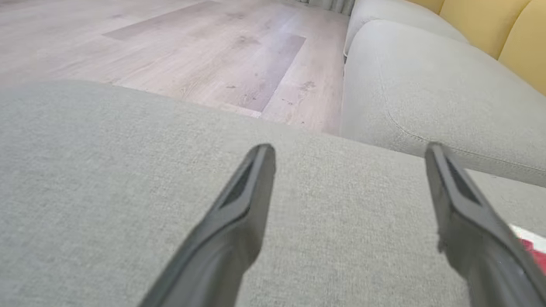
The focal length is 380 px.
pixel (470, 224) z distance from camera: 7.2 cm
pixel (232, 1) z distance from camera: 274.7 cm
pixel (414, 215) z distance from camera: 30.9 cm
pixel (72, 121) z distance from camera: 36.8 cm
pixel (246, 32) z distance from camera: 210.5 cm
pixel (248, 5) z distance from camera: 278.4 cm
